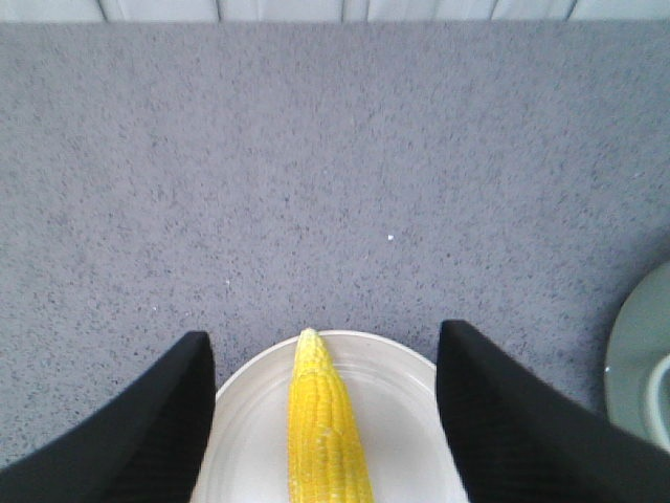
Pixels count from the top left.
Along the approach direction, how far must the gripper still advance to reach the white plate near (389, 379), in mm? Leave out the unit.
194
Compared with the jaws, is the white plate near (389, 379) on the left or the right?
right
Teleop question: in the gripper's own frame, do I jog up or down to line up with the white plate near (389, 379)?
down
